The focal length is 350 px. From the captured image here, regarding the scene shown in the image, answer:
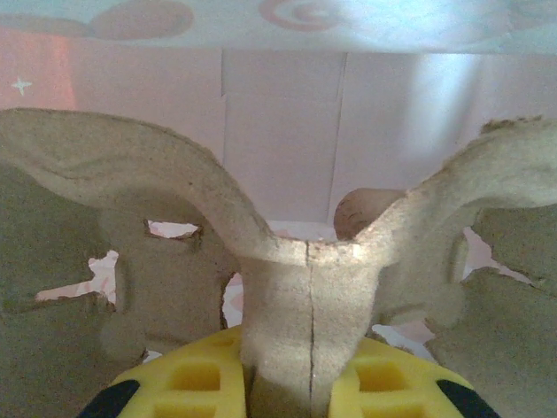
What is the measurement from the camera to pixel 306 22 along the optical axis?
0.166 meters

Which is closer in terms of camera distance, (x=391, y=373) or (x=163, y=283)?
(x=391, y=373)

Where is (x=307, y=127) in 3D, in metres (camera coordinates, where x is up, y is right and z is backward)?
(0.045, 0.016, -0.189)

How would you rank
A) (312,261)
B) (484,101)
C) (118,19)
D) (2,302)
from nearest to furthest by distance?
1. (312,261)
2. (2,302)
3. (118,19)
4. (484,101)

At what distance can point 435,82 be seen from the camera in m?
0.184

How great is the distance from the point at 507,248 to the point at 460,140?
10.7cm

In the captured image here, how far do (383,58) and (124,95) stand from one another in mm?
133

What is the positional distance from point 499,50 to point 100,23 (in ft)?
0.652

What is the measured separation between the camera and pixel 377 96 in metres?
0.185

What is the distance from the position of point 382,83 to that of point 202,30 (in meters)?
0.094

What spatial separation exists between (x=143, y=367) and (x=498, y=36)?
0.697 ft

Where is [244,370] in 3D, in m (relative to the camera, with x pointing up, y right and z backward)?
(-0.031, -0.006, -0.066)

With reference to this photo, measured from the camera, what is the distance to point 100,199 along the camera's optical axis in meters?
0.077

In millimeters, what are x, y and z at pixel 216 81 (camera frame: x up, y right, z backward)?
(64, -31, -176)

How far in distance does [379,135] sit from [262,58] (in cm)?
7.6

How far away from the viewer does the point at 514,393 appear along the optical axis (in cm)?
10.7

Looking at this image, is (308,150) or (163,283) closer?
(163,283)

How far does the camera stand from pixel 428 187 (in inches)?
2.35

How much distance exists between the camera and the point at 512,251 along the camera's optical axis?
110mm

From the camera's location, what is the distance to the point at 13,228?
0.282 ft

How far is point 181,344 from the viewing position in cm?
10.3

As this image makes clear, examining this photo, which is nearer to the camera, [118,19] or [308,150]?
[118,19]

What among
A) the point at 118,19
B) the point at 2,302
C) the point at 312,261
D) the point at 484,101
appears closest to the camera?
the point at 312,261
